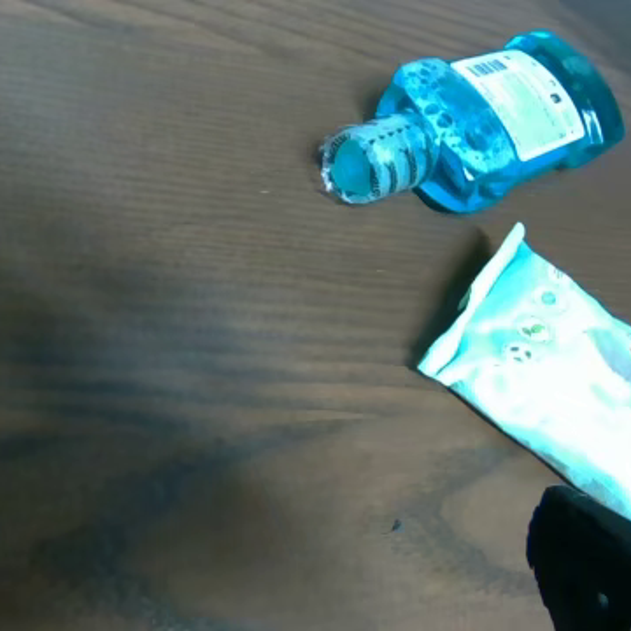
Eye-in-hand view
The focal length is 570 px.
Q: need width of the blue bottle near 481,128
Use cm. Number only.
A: 6.7
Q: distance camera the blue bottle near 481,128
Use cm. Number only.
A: 24.3
